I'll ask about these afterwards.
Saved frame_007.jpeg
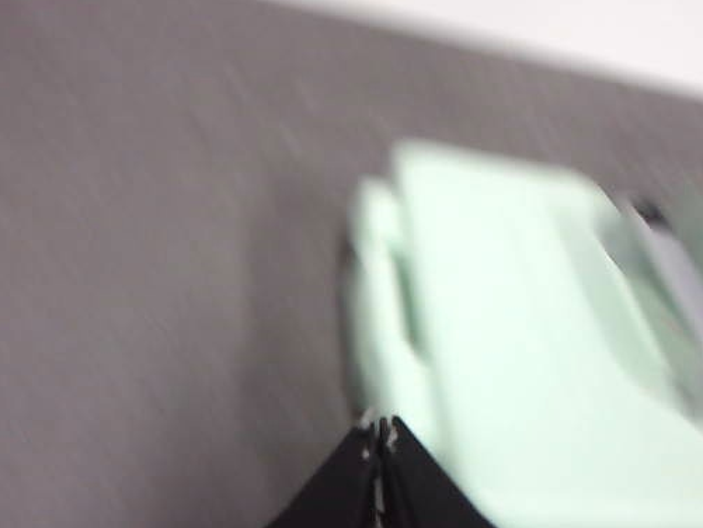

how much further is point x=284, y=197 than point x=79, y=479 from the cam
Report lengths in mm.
187 millimeters
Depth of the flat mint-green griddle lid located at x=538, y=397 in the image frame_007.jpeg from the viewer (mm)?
304 millimeters
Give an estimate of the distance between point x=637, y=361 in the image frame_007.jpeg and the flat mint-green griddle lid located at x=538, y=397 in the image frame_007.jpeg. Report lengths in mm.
68 millimeters
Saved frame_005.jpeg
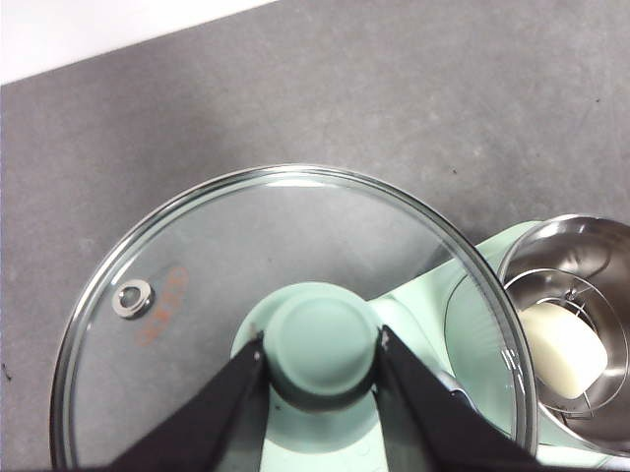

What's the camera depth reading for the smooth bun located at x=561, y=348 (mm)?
331 millimeters
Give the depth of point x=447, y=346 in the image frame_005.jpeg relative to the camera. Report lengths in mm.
360 millimeters
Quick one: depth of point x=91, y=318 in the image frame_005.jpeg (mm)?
145 millimeters
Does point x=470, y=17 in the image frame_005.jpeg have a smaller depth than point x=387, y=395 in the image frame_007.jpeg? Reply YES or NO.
NO
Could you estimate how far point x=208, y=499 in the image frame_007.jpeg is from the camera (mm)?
329 millimeters
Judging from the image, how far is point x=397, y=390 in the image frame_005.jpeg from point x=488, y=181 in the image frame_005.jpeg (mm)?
439 millimeters
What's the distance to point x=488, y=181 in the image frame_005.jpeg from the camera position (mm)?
485 millimeters
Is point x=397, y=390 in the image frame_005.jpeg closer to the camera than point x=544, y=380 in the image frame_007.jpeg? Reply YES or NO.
YES
